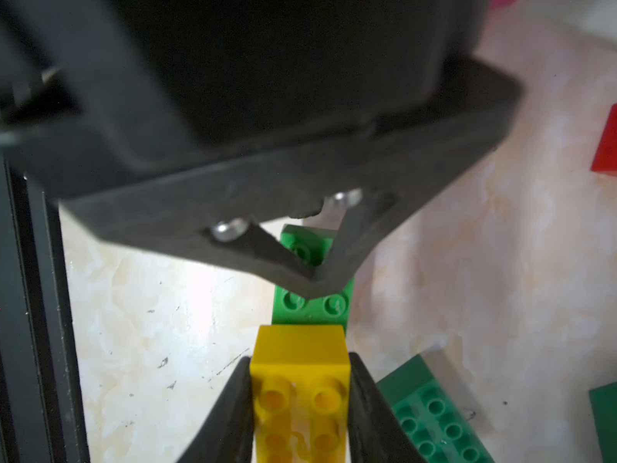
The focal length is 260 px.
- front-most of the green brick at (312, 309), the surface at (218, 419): The surface at (218, 419).
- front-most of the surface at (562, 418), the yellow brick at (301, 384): The yellow brick at (301, 384).
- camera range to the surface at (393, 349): 15cm.
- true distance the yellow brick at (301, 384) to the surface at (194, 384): 10cm.
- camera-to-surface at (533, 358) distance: 15cm.
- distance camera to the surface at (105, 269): 14cm.
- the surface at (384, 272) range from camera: 14cm.
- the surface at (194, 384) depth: 15cm.
